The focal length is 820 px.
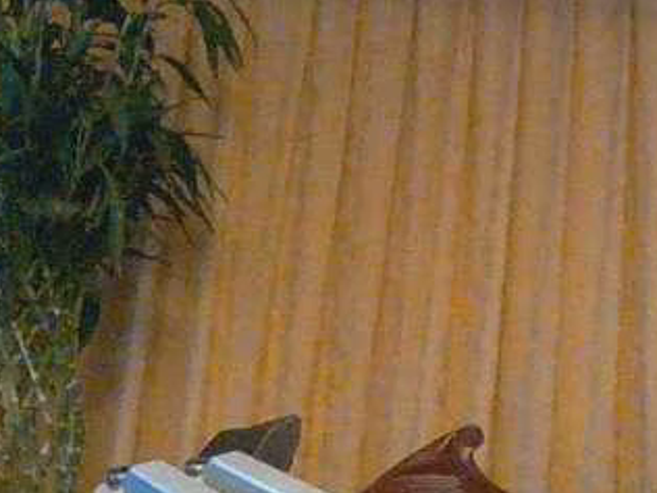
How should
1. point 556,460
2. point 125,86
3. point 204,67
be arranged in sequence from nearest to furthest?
point 125,86
point 556,460
point 204,67

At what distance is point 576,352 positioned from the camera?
7.791 ft

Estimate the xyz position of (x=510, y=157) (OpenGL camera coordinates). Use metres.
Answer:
(0.566, 0.278, -2.490)

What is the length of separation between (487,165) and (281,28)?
2.639ft

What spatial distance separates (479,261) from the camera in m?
2.458

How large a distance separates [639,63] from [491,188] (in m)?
0.619

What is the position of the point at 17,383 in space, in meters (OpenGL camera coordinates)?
(-0.675, -0.302, -1.921)

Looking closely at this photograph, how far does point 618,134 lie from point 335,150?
2.902ft

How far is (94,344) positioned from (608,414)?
1.557 meters

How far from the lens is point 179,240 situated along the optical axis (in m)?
2.624

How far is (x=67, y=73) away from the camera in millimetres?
1914

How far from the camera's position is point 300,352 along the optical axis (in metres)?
2.520

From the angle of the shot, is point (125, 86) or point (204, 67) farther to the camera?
point (204, 67)

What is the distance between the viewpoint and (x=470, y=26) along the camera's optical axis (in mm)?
2577

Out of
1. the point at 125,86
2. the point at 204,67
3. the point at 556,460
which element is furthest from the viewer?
the point at 204,67

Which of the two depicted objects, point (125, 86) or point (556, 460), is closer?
point (125, 86)

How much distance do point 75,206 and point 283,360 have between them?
87.2 cm

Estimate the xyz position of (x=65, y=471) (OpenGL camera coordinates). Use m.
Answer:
(-0.603, -0.524, -2.017)

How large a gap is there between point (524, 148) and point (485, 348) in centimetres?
63.0

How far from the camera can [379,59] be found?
2611 mm

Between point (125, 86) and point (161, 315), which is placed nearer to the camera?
point (125, 86)

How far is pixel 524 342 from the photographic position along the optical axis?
7.891 feet

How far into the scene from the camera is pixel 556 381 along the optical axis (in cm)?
237.4
